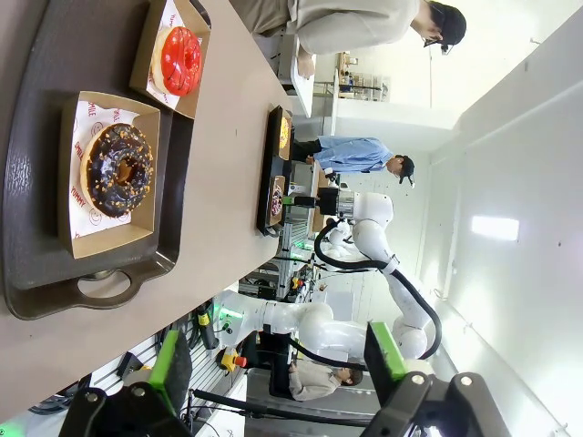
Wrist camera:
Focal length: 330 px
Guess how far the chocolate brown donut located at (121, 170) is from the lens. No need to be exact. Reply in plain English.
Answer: Relative to the camera, the chocolate brown donut located at (121, 170) sits at a depth of 30 cm.
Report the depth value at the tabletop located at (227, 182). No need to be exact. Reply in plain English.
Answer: Looking through the camera, the tabletop located at (227, 182) is about 70 cm away.
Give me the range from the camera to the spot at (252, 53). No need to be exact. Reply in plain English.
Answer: From the lens, the spot at (252, 53) is about 74 cm away.
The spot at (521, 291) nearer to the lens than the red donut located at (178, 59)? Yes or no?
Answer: No.
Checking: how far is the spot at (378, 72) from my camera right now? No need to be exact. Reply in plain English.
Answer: The spot at (378, 72) lies at roughly 461 cm from the camera.
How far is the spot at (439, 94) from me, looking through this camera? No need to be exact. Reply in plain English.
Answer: The z-distance from the camera to the spot at (439, 94) is 434 cm.
